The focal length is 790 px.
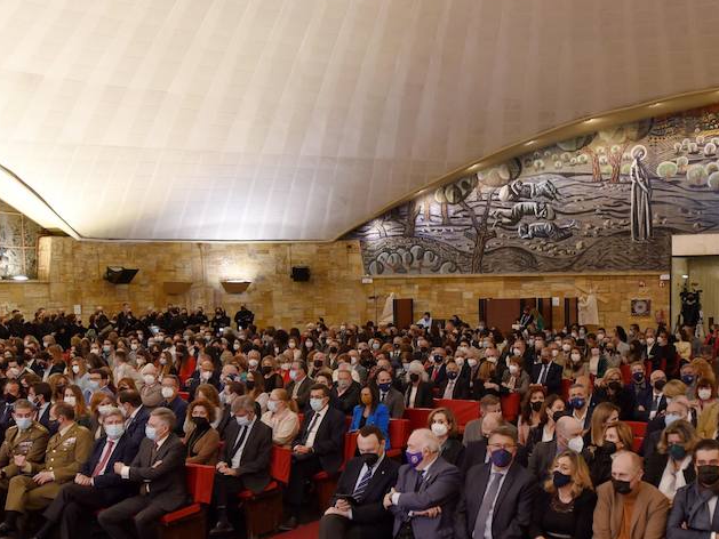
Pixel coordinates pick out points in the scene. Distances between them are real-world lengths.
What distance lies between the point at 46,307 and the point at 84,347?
29.4ft

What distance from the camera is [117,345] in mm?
15357

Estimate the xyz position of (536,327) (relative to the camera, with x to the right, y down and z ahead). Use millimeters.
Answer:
(4705, 1528, 20379)

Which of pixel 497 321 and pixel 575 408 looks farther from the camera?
pixel 497 321

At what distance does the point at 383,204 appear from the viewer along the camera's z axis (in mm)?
25409

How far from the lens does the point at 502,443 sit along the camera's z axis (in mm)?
4642

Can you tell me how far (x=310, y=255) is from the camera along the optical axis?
2628 cm

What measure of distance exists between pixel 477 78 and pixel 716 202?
288 inches

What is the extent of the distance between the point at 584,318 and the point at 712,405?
1596 centimetres

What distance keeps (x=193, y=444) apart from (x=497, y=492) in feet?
10.1

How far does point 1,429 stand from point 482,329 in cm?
1093

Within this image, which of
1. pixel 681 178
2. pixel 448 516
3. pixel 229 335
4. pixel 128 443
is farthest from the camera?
pixel 681 178

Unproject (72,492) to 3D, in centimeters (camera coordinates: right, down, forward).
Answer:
(-220, 176, 649)

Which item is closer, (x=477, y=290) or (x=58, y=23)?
(x=58, y=23)

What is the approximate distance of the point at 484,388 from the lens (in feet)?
32.3

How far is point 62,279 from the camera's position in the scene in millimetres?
23834

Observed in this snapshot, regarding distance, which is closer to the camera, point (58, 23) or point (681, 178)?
point (58, 23)

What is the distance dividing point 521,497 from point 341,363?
561cm

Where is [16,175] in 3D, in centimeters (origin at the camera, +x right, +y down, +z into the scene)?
(-846, -230, 2181)

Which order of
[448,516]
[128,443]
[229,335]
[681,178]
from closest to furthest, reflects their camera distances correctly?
[448,516], [128,443], [229,335], [681,178]

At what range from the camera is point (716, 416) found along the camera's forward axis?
6.53m

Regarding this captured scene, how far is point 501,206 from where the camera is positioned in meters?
23.9

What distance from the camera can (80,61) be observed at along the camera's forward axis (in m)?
19.1
